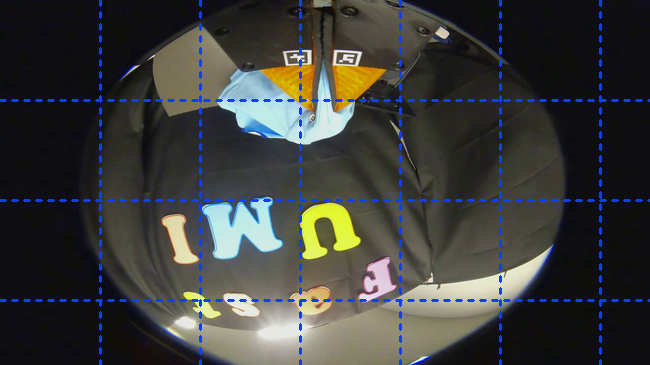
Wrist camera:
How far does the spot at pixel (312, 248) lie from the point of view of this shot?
Roughly 762 mm.
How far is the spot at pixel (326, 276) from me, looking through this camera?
Its depth is about 721 mm.
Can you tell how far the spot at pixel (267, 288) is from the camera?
About 609 mm from the camera.
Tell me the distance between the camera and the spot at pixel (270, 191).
That's 793 mm.
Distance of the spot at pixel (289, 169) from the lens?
Its depth is about 855 mm.
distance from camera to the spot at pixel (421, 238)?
About 836 mm from the camera.
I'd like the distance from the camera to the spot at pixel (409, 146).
I'd estimate 931 mm.
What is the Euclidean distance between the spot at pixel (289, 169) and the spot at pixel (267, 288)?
It comes to 727 mm.
